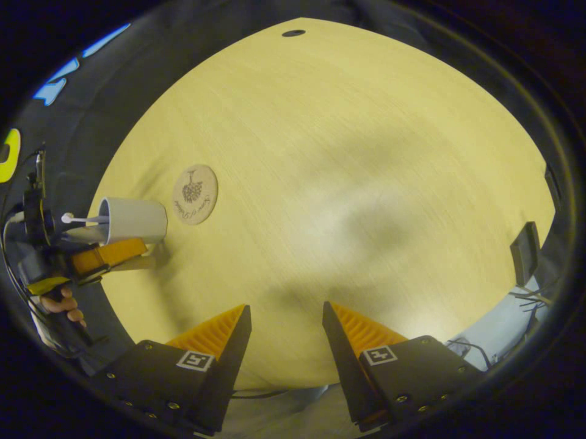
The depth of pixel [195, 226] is 25 centimeters.
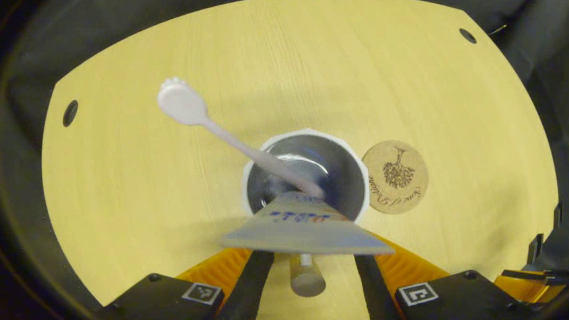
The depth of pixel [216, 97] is 25 centimeters.
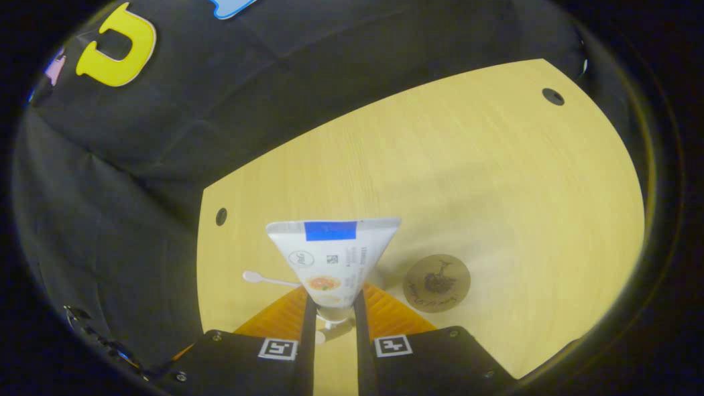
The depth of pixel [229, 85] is 38 centimeters.
